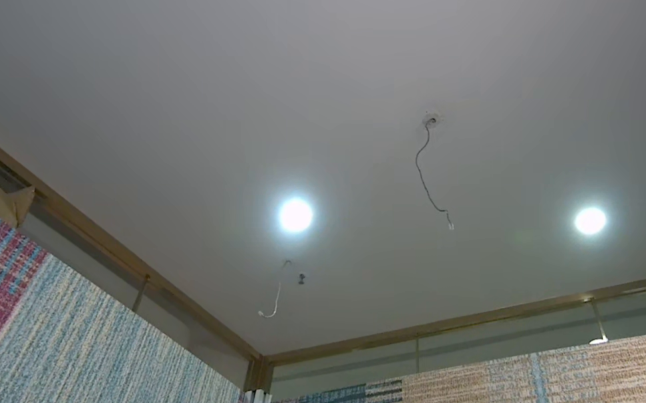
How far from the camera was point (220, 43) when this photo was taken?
163.9 cm

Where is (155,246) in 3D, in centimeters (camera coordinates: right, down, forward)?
(-80.1, 22.2, 245.9)

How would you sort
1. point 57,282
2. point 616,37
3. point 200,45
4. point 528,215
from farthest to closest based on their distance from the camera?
point 528,215 → point 200,45 → point 616,37 → point 57,282

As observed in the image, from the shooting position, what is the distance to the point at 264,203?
2.149 metres

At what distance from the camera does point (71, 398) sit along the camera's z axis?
56.0cm

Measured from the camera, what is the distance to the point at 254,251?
7.855ft

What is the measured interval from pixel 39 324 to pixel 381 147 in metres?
1.434

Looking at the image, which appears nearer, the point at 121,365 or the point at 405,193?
the point at 121,365

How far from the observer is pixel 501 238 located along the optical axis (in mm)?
2111

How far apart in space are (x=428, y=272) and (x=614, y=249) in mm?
978

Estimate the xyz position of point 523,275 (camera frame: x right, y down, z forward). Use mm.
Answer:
(1097, 381, 2285)

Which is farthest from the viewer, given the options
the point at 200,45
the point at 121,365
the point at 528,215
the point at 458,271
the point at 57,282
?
the point at 458,271

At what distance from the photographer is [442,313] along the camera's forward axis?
262.2cm

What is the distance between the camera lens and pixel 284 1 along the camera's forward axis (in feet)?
4.945

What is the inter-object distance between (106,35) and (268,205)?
0.831 meters

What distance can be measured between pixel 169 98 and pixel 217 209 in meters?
0.558

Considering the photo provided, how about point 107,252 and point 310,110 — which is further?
point 107,252

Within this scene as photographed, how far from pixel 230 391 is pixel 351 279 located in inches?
67.67

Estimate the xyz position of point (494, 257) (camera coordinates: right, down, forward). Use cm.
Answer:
(89.3, 27.2, 221.1)

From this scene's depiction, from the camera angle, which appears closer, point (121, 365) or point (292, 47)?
point (121, 365)

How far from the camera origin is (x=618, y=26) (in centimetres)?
135.5

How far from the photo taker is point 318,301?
2.659 meters

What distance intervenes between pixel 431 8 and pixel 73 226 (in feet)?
6.025
